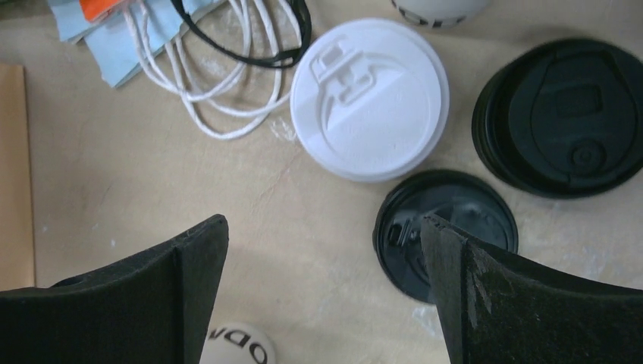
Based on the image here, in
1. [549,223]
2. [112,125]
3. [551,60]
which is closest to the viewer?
[551,60]

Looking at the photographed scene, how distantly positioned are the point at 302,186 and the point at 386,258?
0.079 meters

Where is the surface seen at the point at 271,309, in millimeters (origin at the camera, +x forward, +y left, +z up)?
(260, 45, -97)

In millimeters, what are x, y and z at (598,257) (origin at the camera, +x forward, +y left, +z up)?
(210, -175, -45)

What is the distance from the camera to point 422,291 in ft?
0.689

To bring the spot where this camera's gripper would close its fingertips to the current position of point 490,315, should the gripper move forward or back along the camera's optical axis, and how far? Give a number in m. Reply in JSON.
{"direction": "back", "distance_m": 0.062}

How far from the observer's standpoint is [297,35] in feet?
0.724

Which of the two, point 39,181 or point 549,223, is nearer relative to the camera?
point 549,223

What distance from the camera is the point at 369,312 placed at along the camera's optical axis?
24.5cm

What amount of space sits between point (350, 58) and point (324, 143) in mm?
48

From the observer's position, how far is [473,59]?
0.208 metres

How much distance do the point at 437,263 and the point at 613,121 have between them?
12.5 cm

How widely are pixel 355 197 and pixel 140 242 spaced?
18.6 cm

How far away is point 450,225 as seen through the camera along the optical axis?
0.410 ft

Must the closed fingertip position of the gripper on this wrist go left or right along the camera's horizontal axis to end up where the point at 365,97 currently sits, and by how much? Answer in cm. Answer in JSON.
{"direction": "right", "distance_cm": 2.2}

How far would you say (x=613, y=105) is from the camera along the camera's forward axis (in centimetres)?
16.5

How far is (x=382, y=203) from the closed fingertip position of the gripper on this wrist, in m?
0.087

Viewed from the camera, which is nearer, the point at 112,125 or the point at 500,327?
the point at 500,327

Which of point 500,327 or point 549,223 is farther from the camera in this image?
point 549,223

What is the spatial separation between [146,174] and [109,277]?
0.212m

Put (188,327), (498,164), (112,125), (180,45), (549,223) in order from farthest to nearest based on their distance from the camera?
(112,125), (180,45), (549,223), (498,164), (188,327)

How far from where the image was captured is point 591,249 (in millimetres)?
210

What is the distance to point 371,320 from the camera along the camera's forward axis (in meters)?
0.245

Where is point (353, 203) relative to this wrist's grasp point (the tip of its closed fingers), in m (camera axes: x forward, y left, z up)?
(0.086, -0.020, 0.004)

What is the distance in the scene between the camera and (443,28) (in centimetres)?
20.8

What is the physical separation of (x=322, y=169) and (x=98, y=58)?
7.71 inches

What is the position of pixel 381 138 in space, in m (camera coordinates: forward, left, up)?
(0.182, -0.030, 0.027)
